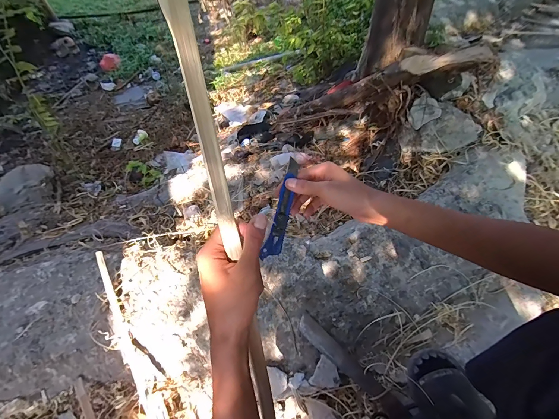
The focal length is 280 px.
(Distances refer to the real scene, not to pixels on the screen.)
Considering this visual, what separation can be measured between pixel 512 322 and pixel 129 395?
1030 mm

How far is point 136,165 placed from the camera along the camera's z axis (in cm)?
157.1

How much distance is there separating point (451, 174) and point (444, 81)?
0.35 metres

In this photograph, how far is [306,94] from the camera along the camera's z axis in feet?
5.66

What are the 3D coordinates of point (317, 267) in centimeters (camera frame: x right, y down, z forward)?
(10.7, 16.3, 77.8)

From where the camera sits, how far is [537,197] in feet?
2.87

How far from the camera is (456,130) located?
102.4 cm

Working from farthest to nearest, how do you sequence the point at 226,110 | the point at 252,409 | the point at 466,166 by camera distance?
the point at 226,110, the point at 466,166, the point at 252,409

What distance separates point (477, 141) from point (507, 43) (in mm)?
1366

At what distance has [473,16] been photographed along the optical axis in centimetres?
200.5

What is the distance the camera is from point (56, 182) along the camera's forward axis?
5.297 feet

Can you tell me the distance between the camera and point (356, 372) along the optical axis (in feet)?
2.20

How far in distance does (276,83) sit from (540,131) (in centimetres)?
213.0

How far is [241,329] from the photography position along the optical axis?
287 mm

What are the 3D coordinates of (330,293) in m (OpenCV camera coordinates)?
(0.137, 0.226, 0.751)

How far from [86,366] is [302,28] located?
82.48 inches

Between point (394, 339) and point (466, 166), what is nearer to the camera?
point (394, 339)

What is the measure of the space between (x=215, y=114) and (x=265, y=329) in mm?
1714

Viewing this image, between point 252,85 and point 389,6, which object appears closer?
point 389,6

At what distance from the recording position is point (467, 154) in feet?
3.20

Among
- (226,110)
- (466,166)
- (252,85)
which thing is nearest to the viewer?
(466,166)

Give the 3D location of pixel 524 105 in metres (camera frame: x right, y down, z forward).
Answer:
(0.923, -0.391, 1.047)
